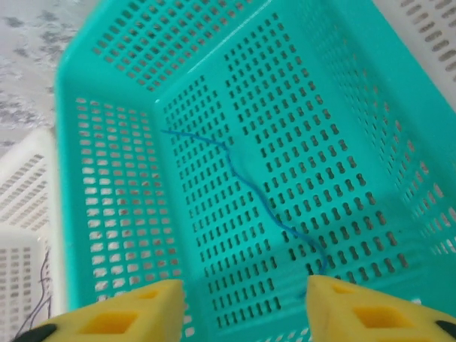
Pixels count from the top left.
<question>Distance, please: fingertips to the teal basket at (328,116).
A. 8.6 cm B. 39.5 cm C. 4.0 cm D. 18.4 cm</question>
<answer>D</answer>
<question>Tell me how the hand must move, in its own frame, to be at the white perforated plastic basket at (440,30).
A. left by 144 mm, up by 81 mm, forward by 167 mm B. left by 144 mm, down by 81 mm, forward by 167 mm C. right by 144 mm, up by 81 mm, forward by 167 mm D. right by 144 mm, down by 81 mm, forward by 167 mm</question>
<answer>C</answer>
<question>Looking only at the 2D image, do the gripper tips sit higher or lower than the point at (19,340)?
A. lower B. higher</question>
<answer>B</answer>
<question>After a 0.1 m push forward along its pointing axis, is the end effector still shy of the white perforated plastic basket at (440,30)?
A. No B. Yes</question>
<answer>B</answer>
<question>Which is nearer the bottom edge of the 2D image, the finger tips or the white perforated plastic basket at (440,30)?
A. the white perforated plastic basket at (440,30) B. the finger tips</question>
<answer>B</answer>
